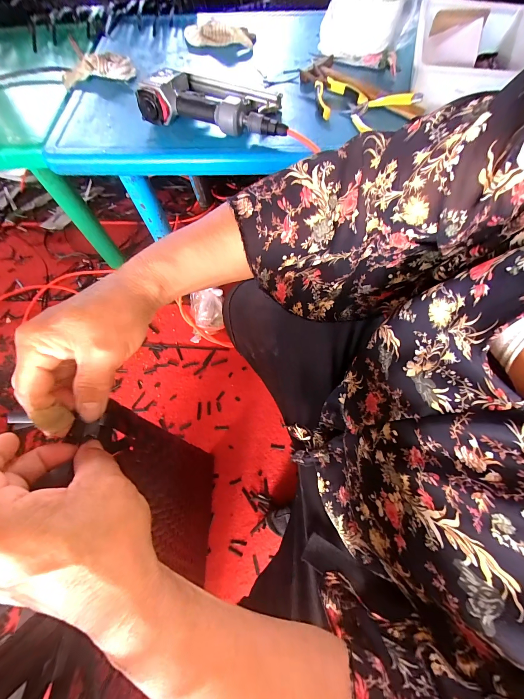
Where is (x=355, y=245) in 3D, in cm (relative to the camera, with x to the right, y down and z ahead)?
(8.5, -9.4, 25.1)

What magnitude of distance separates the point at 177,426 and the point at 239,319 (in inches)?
19.25

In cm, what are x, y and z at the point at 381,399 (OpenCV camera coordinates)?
(11.5, 4.8, 26.8)

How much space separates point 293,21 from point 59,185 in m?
0.806

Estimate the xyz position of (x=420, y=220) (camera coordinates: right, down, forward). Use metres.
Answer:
(0.118, -0.097, 0.209)

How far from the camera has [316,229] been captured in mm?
232

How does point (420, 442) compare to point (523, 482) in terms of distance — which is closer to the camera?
point (523, 482)

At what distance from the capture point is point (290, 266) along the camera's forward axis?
266 millimetres

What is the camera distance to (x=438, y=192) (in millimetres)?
187

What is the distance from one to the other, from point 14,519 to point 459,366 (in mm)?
266

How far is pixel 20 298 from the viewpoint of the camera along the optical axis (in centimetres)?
106.2

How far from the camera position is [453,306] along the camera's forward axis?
195 millimetres

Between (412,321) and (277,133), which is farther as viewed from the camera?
(277,133)

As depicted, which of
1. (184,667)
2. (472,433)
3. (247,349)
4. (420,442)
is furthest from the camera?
(247,349)

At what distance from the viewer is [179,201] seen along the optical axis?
126.3 centimetres

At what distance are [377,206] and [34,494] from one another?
0.288m

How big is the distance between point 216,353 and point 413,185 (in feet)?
2.514

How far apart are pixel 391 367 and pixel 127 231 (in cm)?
137.2

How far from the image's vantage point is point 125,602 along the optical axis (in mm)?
130

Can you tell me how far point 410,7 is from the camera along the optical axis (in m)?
0.596

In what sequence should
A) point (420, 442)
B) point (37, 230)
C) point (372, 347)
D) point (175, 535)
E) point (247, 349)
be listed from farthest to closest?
point (37, 230), point (175, 535), point (247, 349), point (372, 347), point (420, 442)

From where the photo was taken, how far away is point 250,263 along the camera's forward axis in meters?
0.233

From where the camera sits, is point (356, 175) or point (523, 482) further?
point (356, 175)
